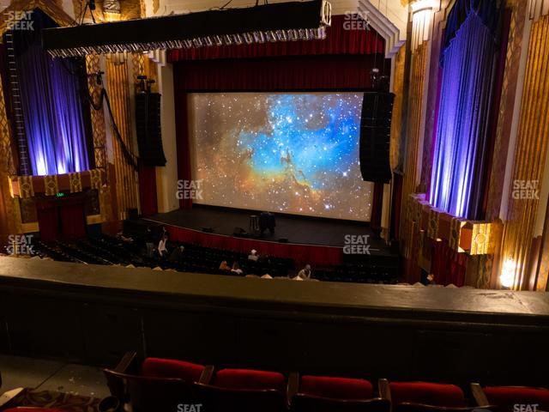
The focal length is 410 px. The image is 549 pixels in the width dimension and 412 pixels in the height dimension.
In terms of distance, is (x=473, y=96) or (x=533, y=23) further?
(x=473, y=96)

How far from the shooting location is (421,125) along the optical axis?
333 inches

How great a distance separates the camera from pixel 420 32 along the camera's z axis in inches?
328

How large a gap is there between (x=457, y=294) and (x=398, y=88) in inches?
331

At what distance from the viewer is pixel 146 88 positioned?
1237 cm

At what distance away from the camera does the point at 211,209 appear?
44.5 ft

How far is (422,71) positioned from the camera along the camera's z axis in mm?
8367

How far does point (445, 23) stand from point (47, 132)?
10116mm

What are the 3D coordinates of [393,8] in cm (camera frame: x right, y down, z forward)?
(268, -445, 930)

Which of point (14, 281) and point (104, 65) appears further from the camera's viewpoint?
point (104, 65)

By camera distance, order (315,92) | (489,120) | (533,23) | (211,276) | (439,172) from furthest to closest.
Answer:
(315,92) → (439,172) → (489,120) → (533,23) → (211,276)

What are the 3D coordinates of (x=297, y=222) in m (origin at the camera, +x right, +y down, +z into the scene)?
(0.66, 0.48, 11.93)

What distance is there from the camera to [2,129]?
414 inches

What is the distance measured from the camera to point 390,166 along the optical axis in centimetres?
1002

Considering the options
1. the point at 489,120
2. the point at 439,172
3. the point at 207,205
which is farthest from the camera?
the point at 207,205

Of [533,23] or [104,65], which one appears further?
[104,65]

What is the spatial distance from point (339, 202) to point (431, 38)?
4.91 m

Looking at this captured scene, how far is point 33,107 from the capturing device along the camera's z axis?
1094cm

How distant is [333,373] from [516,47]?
5339 mm

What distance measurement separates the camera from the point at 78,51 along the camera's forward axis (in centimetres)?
747

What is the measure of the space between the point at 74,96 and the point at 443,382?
40.5ft

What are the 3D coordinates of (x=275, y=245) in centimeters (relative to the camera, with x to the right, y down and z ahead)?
(3, 96, 1012)

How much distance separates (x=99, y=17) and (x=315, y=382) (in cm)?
1274
